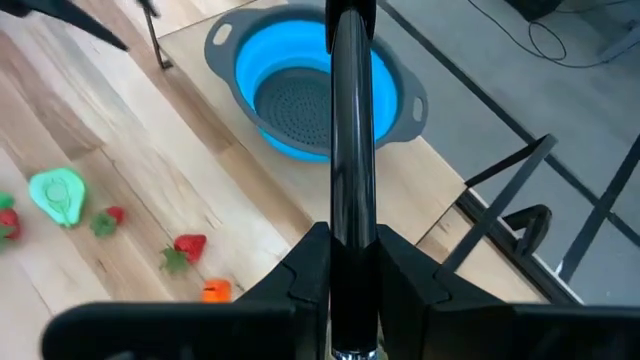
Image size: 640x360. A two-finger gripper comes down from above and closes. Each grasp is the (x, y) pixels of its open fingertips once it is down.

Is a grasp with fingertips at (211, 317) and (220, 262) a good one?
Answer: Yes

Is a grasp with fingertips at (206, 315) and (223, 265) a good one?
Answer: Yes

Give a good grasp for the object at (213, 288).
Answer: [[216, 308], [220, 271]]

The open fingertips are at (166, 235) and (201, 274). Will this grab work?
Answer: Yes

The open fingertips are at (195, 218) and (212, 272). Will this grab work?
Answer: No

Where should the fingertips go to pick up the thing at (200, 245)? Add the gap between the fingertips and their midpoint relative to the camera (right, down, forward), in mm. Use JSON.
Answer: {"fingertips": [[179, 229], [192, 273]], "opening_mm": 52, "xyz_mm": [-148, 75, 357]}

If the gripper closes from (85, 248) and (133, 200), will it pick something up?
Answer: Yes

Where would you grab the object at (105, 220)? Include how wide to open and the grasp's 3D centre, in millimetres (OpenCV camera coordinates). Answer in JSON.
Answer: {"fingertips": [[98, 209], [122, 237]], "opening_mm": 43, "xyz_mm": [-228, 44, 352]}

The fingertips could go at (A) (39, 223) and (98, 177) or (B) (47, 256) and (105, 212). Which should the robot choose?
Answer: A

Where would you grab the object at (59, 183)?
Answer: [[38, 220], [97, 177]]

